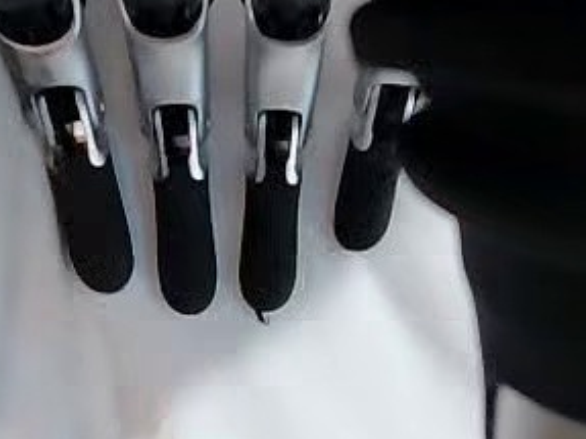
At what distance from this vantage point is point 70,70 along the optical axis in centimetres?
12.8

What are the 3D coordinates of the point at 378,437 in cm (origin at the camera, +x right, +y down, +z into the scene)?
(2.4, 6.1, 17.8)

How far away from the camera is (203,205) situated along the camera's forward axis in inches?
5.96

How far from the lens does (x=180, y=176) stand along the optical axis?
0.477 ft

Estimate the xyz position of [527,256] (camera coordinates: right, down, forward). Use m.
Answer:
(0.021, 0.004, 0.062)

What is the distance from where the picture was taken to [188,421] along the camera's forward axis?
0.165m

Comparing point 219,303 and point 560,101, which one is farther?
point 219,303

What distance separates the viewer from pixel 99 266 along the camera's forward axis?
150mm

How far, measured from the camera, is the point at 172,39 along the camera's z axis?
12.8cm

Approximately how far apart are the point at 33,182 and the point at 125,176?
2.4 cm

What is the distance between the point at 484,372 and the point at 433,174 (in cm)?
2.5

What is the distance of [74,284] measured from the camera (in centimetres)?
15.9

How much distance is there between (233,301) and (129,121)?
5.2 cm

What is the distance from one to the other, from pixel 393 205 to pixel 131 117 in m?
0.072

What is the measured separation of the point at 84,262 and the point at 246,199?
0.042 m

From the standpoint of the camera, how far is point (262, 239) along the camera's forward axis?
0.160 meters

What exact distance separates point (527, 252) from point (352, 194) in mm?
103

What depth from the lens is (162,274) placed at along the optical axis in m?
0.156

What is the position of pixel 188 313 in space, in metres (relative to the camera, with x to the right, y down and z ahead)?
(-0.026, 0.024, 0.159)

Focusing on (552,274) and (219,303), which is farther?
(219,303)
